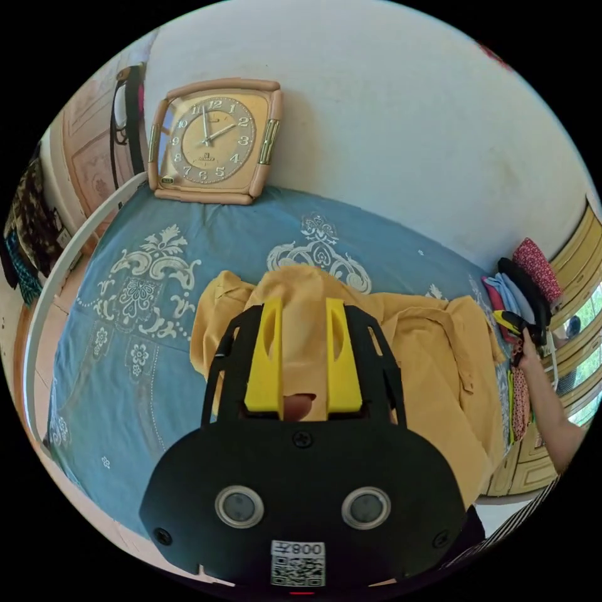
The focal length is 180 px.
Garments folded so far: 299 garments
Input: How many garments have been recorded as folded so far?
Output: 299 garments
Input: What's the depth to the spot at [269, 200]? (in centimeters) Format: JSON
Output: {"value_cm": 48.9}
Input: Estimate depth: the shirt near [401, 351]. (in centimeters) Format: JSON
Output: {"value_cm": 34.0}
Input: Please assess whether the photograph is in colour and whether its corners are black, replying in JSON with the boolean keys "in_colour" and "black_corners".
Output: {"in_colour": true, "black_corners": true}
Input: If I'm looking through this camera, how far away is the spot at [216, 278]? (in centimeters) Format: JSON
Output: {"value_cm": 31.1}
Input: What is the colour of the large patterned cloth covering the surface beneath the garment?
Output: Blue with white patterns
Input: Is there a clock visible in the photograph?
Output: Yes, a clock is visible in the photograph.
